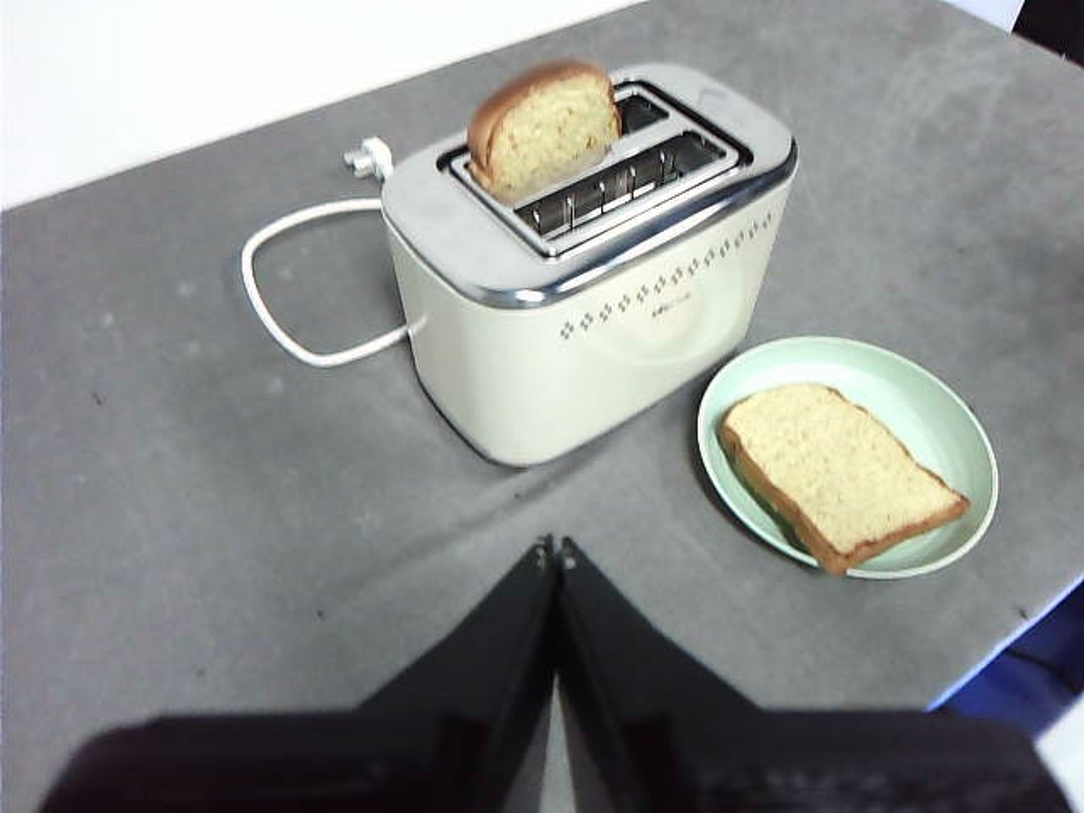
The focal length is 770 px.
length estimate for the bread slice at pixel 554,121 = 0.10 meters
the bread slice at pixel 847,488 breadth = 0.14 meters
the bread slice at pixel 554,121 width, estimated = 0.06 meters
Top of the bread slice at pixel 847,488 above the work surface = 0.04 meters
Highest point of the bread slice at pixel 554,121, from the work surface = 0.22 meters
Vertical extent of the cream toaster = 0.18 meters
